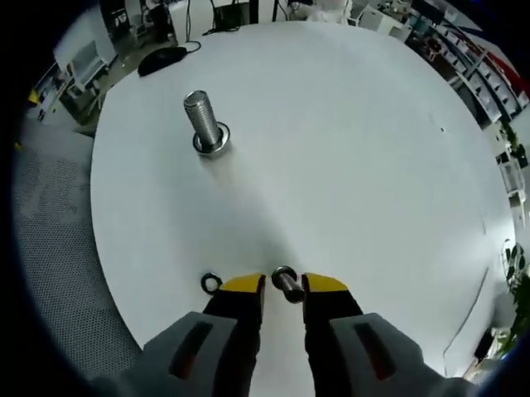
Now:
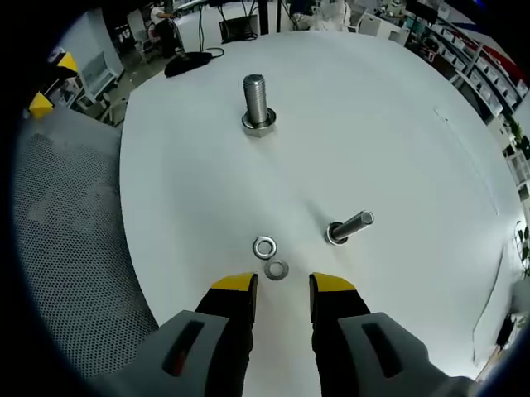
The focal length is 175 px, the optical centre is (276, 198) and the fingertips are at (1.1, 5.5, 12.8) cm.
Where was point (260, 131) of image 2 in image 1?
[211, 154]
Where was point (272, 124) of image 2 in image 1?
[227, 143]
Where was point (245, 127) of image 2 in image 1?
[196, 149]
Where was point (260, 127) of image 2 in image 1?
[211, 150]
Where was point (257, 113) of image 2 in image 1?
[207, 135]
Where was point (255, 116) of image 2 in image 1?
[204, 137]
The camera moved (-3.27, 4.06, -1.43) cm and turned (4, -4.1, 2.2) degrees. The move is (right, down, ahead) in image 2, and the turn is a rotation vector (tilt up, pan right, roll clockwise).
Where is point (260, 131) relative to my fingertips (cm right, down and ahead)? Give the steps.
Match in image 1: (211, 154)
Lens distortion: small
Corrected for the turn = (211, 154) rotated by (-4, 4.1, -2.2) degrees = (224, 170)
Disparity in y = 170 - 131 = 39 px
Pixels from centre = 170 - 198 = -28 px
Depth = (focal length * move down - pixels from centre * move ahead) / disparity = (175 * 4.06 - (-28) * (-1.43)) / 39 = (710.5 - 40.04) / 39 = 670.46 / 39 = 17.2 cm
Right of the camera ~ -1.7 cm
Down from the camera ~ -7.0 cm
From the fingertips = (right, down, depth) - fingertips = (-1.7, -7.0, 17.2) - (1.1, 5.5, 12.8) = (-2.8, -12.5, 4.4) cm
Between the fingers? no
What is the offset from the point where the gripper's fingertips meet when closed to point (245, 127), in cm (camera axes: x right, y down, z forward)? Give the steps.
Match in image 1: (196, 149)
Lens distortion: small
Corrected for the turn = (196, 149) rotated by (-4, 4.1, -2.2) degrees = (210, 166)
Disparity in y = 166 - 127 = 39 px
Pixels from centre = 166 - 198 = -32 px
Depth = (focal length * move down - pixels from centre * move ahead) / disparity = (175 * 4.06 - (-32) * (-1.43)) / 39 = (710.5 - 45.76) / 39 = 664.74 / 39 = 17.0 cm
Right of the camera ~ -3.2 cm
Down from the camera ~ -7.4 cm
From the fingertips = (right, down, depth) - fingertips = (-3.2, -7.4, 17.0) - (1.1, 5.5, 12.8) = (-4.3, -12.9, 4.2) cm
Between the fingers? no
